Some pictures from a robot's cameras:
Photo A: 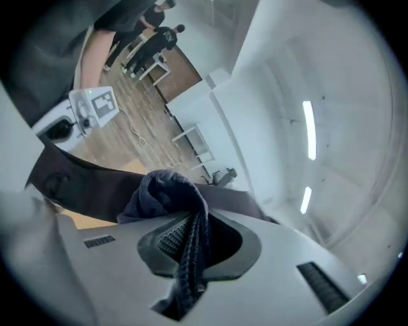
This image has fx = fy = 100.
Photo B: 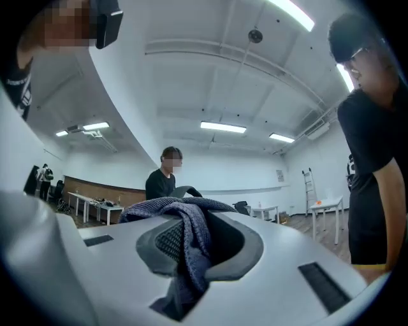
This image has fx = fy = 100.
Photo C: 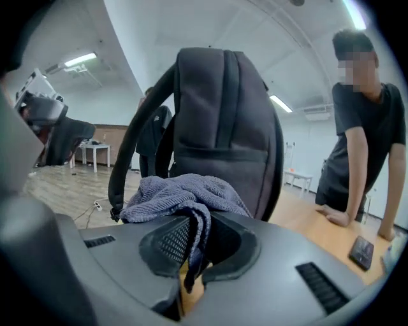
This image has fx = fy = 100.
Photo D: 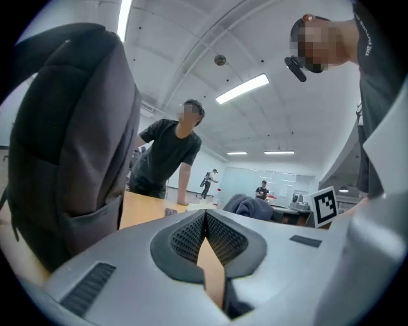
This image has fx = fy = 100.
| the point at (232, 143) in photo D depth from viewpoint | 581 centimetres |
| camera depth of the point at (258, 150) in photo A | 298 centimetres |
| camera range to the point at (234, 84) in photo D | 222 centimetres |
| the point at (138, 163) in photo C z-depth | 276 centimetres |
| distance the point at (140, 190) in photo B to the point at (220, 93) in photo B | 374 centimetres |
